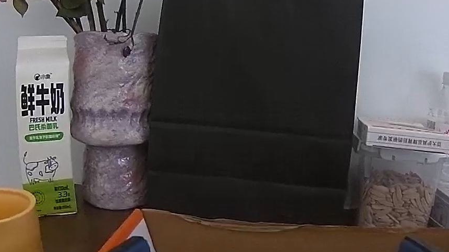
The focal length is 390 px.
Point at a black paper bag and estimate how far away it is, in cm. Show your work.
Pixel: (252, 116)
Edges: (156, 57), (357, 74)
Span in the image = sqrt((357 - 156)^2 + (74 - 57)^2) = 202 px
Actual span: about 25.1 cm
Distance = focal length * actual span / span in the image = 390 * 25.1 / 202 = 48.5 cm
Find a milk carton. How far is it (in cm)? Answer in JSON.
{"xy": [43, 95], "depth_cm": 42.2}
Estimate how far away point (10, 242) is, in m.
0.27
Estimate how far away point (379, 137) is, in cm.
41.3
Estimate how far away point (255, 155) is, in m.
0.48
